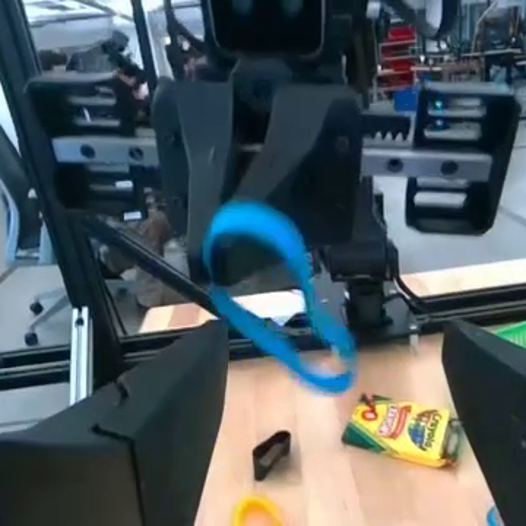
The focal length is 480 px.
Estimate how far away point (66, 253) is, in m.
0.569
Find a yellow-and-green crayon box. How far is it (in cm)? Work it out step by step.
Location: (405, 430)
Edge pixels: (353, 416), (459, 443)
Size in pixels = √((459 − 353)² + (443 − 416)²) = 109 px
True size ≈ 10.9 cm
Distance from the camera = focal length × true size / size in pixels = 480 × 10.9 / 109 = 48.0 cm
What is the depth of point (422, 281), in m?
0.784
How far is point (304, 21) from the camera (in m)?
0.178
